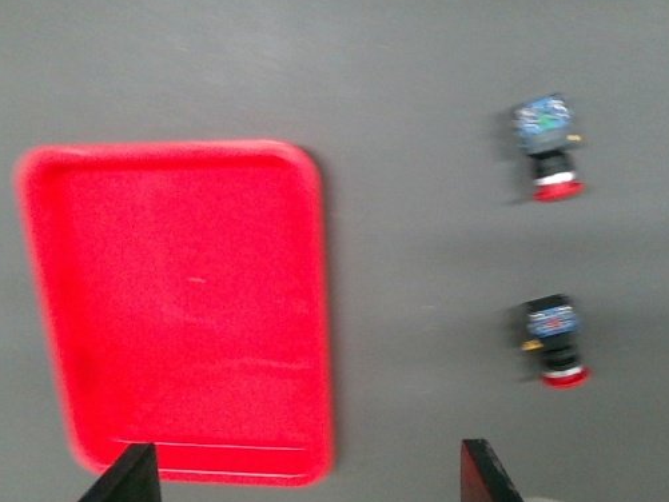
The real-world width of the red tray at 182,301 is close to 27.4 centimeters.
